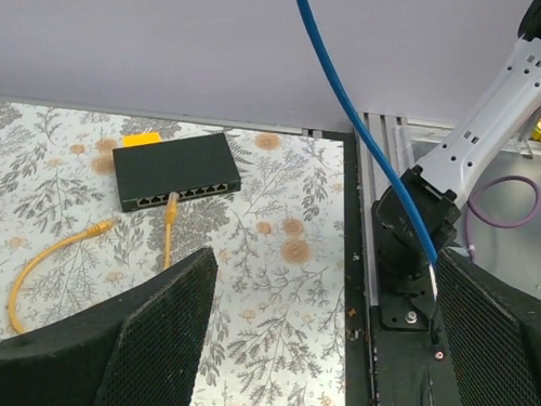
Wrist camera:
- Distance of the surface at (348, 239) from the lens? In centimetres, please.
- approximately 63.1cm
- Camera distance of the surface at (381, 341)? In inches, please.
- approximately 20.9in
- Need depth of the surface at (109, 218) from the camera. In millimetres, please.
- approximately 634mm
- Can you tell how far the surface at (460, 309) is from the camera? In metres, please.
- approximately 0.118m
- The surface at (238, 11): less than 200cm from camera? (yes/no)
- yes
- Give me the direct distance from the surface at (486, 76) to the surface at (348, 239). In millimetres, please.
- approximately 384mm
